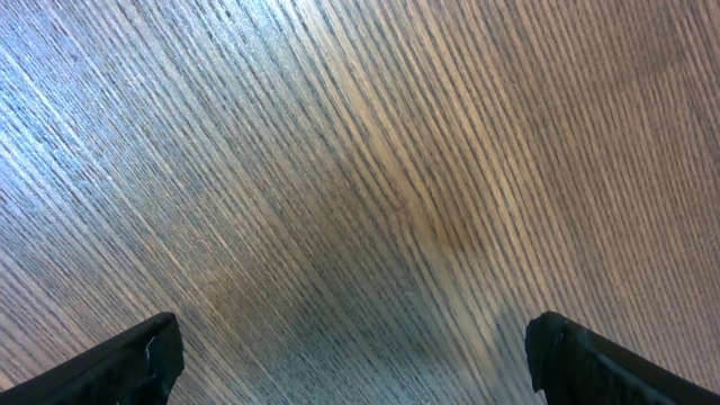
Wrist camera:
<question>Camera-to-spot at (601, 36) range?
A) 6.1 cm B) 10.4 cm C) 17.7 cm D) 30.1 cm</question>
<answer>B</answer>
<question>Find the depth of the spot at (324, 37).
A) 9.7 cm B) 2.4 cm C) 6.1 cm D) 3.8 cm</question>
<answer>A</answer>
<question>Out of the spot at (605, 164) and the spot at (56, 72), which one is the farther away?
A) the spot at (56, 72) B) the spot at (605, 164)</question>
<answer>B</answer>
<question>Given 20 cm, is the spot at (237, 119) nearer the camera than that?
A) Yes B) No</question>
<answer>A</answer>
